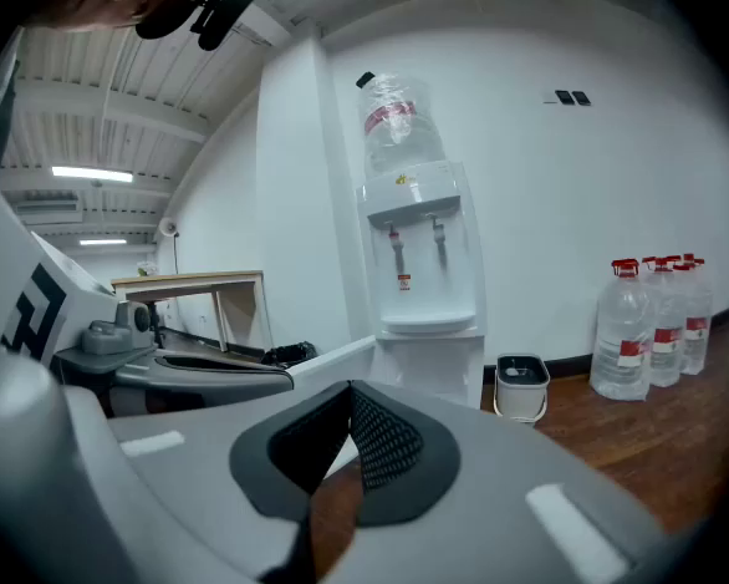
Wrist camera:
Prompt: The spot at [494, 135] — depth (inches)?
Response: Depth: 24.3 in.

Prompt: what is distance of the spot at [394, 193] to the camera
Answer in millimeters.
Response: About 438 mm from the camera.

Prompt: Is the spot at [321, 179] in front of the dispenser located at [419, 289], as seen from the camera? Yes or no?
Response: no

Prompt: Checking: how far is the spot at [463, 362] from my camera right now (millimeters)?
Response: Its depth is about 453 mm.

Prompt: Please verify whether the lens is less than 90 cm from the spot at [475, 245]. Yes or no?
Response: yes

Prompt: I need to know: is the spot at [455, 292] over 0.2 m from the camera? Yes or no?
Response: yes

